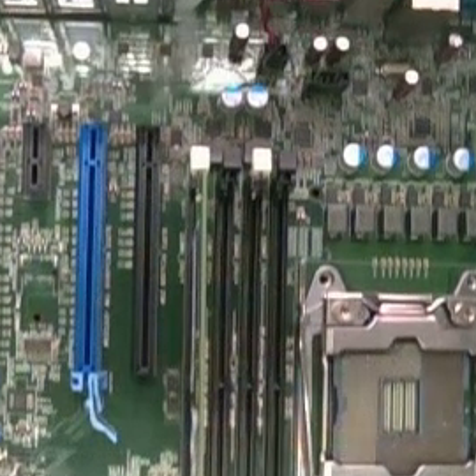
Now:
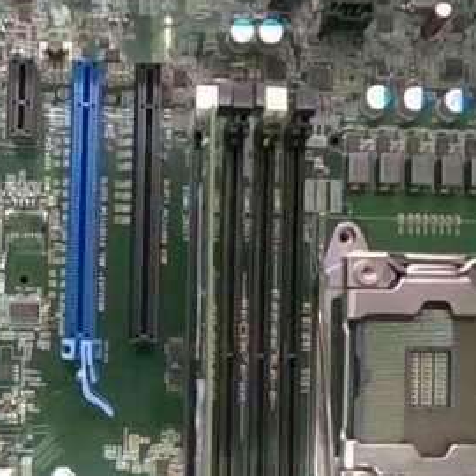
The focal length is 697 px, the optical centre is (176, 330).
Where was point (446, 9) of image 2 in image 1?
[414, 77]
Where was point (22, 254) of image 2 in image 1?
[35, 295]
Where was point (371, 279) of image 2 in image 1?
[347, 317]
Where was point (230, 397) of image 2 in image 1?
[221, 423]
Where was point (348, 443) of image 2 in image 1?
[327, 464]
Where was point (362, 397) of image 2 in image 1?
[339, 423]
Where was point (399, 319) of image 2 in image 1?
[373, 354]
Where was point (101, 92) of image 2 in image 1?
[106, 151]
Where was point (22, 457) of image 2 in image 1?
out of view
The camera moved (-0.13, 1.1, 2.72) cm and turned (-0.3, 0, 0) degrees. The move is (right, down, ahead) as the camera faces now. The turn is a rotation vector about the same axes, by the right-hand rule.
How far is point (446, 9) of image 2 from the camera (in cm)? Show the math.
Same point in image 1: (414, 77)
Lens distortion: small
Corrected for the turn = (414, 77) rotated by (0.3, 0, 0) degrees = (414, 73)
Shift in y = 73 - 9 = 64 px
Pixels from centre = 73 - 330 = -257 px
Depth = (focal length × move down - pixels from centre × move ahead) / shift = (697 × 1.1 - (-257) × 2.72) / 64 = (766.7 - (-699.04)) / 64 = 1465.74 / 64 = 22.9 cm
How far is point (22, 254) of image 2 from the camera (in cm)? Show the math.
Same point in image 1: (35, 295)
Lens distortion: small
Corrected for the turn = (35, 295) rotated by (0.3, 0, 0) degrees = (35, 291)
Shift in y = 291 - 254 = 37 px
Pixels from centre = 291 - 330 = -39 px
Depth = (focal length × move down - pixels from centre × move ahead) / shift = (697 × 1.1 - (-39) × 2.72) / 37 = (766.7 - (-106.08)) / 37 = 872.78 / 37 = 23.6 cm
